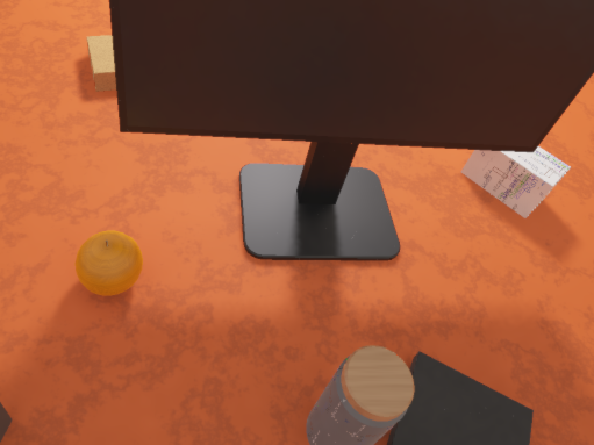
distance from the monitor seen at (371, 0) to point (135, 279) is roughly 39.3 centimeters
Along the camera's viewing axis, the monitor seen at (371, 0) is 47.6 centimeters out.
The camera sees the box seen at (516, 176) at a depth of 78.6 centimeters.
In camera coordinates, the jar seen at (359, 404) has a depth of 42.5 centimeters.
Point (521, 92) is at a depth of 59.8 centimeters.
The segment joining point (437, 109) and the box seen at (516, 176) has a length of 25.5 centimeters.
